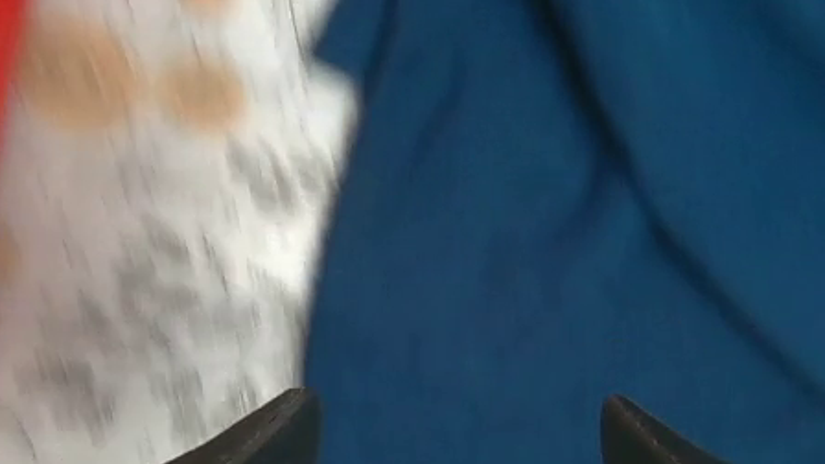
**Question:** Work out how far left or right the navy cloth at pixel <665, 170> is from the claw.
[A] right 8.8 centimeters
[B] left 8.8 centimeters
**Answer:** A

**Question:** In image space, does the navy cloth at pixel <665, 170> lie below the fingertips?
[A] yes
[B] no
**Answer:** B

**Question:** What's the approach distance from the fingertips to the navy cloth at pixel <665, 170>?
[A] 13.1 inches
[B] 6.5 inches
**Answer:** B

